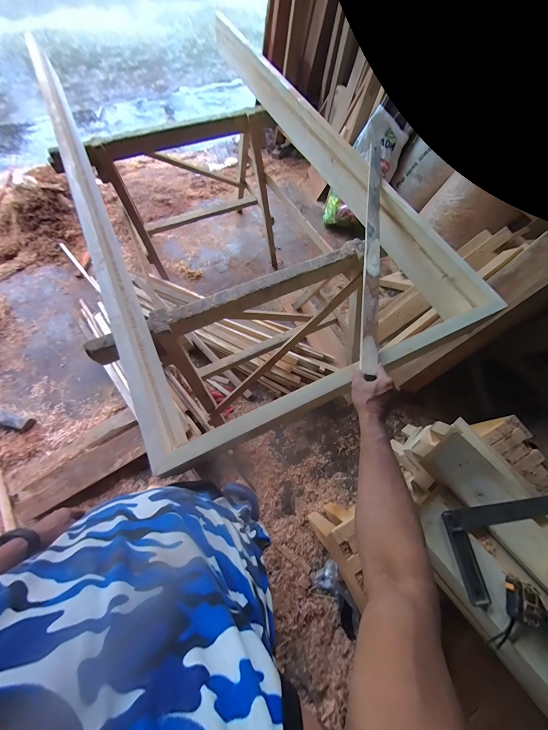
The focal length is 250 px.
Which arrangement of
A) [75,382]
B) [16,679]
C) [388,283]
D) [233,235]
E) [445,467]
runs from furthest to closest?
[233,235] > [388,283] > [75,382] > [445,467] > [16,679]

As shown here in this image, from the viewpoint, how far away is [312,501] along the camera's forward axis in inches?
50.85

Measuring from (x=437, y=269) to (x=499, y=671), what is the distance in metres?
1.157

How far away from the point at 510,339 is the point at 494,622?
3.713ft

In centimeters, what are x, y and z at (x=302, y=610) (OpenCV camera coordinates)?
(12.5, 105.9, 111.2)

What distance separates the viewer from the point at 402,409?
4.813ft

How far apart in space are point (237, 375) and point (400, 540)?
119.5 cm

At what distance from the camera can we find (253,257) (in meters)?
1.866

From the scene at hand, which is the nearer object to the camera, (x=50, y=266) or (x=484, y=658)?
(x=484, y=658)

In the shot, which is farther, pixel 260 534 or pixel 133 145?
pixel 133 145

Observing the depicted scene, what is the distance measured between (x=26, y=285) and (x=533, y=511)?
2733 millimetres

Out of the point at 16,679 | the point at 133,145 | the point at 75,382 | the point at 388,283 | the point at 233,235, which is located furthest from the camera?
the point at 233,235

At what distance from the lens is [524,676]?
540 millimetres

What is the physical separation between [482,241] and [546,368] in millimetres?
663

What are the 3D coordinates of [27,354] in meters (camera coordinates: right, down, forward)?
(-1.487, -0.069, 1.554)

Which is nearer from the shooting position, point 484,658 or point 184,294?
point 484,658

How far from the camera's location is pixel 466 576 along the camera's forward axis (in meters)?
0.591

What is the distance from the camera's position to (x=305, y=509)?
127.7 cm

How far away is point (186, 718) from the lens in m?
0.141

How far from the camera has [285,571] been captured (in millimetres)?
1173

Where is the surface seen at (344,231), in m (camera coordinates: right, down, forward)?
(0.553, -1.043, 1.949)

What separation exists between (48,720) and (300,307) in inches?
64.95

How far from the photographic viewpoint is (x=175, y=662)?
16.7 cm
